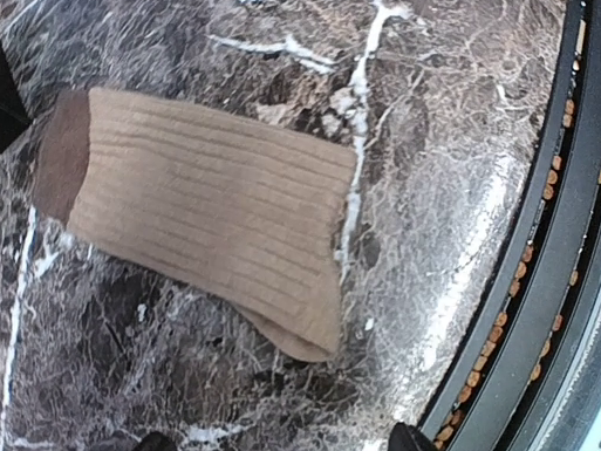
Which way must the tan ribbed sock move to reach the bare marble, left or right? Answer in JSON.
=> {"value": "left"}
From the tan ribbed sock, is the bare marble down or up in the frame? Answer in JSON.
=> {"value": "down"}
